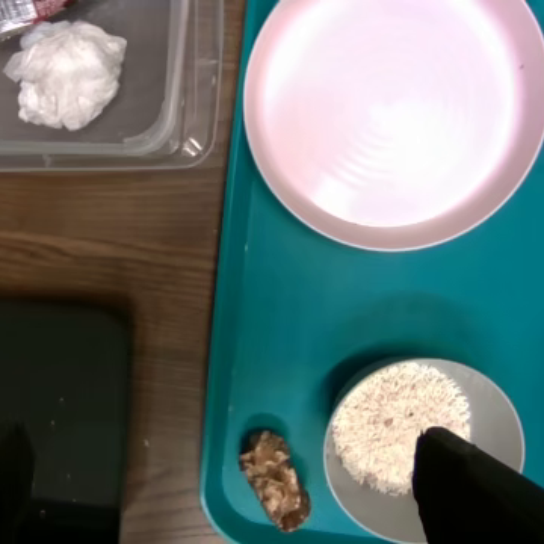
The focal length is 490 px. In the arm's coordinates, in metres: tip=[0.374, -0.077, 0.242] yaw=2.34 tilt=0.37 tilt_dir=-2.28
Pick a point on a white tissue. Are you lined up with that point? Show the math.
White tissue: pixel (67, 62)
Going straight down, the gripper lands at: (235, 293)
Error right in the image ≈ -0.103 m
Error up in the image ≈ 0.143 m
Image right, in the arm's axes = (cos(yaw), sin(yaw)) = (cos(2.34), sin(2.34)) = (-0.696, 0.718)
Image up, in the arm's axes = (-sin(yaw), cos(yaw)) = (-0.718, -0.696)
Move = error right × image right + error up × image up = -0.103 × (-0.696, 0.718) + 0.143 × (-0.718, -0.696) = (-0.031, -0.173) m
New position = tip + move = (0.374, -0.077) + (-0.031, -0.173) = (0.343, -0.250) m
Distance to move = √((-0.031)² + (-0.173)²) = 0.176 m
Lined up (within 0.02 m)? 0.176 ≥ 0.02, so no
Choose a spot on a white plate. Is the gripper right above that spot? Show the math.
White plate: pixel (399, 85)
Going straight down, the gripper lands at: (235, 293)
Error right in the image ≈ 0.105 m
Error up in the image ≈ 0.139 m
Image right, in the arm's axes = (cos(yaw), sin(yaw)) = (cos(2.34), sin(2.34)) = (-0.696, 0.718)
Image up, in the arm's axes = (-sin(yaw), cos(yaw)) = (-0.718, -0.696)
Move = error right × image right + error up × image up = 0.105 × (-0.696, 0.718) + 0.139 × (-0.718, -0.696) = (-0.173, -0.021) m
New position = tip + move = (0.374, -0.077) + (-0.173, -0.021) = (0.201, -0.098) m
Distance to move = √((-0.173)² + (-0.021)²) = 0.174 m
Lined up (within 0.02 m)? 0.174 ≥ 0.02, so no
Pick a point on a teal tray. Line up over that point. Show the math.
Teal tray: pixel (500, 301)
Going straight down, the gripper lands at: (235, 293)
Error right in the image ≈ 0.180 m
Error up in the image ≈ -0.002 m
Image right, in the arm's axes = (cos(yaw), sin(yaw)) = (cos(2.34), sin(2.34)) = (-0.696, 0.718)
Image up, in the arm's axes = (-sin(yaw), cos(yaw)) = (-0.718, -0.696)
Move = error right × image right + error up × image up = 0.180 × (-0.696, 0.718) + (-0.002) × (-0.718, -0.696) = (-0.124, 0.131) m
New position = tip + move = (0.374, -0.077) + (-0.124, 0.131) = (0.250, 0.054) m
Distance to move = √((-0.124)² + 0.131²) = 0.180 m
Lined up before moving (within 0.02 m)? 0.180 ≥ 0.02, so no
